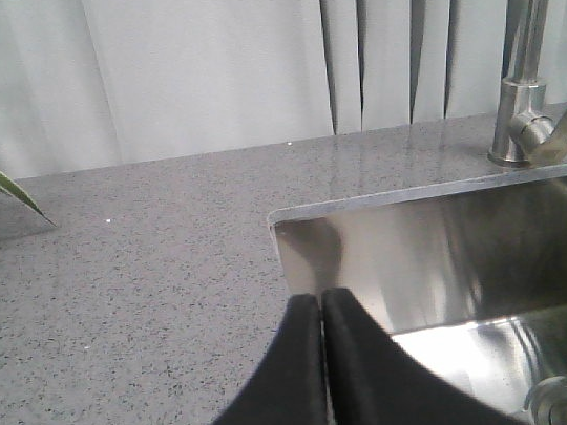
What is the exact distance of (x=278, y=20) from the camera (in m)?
0.615

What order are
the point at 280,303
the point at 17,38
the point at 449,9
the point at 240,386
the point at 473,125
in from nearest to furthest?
the point at 240,386 → the point at 280,303 → the point at 17,38 → the point at 449,9 → the point at 473,125

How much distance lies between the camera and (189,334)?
0.394 metres

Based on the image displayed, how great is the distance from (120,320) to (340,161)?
329 mm

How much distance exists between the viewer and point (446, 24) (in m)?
0.639

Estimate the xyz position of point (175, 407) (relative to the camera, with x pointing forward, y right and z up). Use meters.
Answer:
(0.338, -0.070, -0.127)

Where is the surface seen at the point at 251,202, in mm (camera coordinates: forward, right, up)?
(562, -35, 12)

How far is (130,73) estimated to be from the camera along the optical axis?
2.022ft

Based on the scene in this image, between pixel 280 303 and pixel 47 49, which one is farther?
pixel 47 49

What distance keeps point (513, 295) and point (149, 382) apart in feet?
1.486

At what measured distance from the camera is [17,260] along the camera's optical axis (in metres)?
0.502

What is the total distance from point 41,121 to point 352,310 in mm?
626

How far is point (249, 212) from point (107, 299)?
171 millimetres

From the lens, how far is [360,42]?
64.9 cm

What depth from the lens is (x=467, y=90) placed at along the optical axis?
2.280ft

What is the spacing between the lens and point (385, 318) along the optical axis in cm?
60.0

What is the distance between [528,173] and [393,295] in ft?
0.656

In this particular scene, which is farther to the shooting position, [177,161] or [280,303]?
[177,161]

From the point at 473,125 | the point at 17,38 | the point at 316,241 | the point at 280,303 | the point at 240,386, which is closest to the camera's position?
the point at 240,386

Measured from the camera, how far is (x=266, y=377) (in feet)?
0.265

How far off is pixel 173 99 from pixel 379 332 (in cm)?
59.2

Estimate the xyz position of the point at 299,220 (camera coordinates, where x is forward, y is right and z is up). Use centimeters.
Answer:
(53.6, 1.7, -0.9)

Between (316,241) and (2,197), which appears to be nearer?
(316,241)
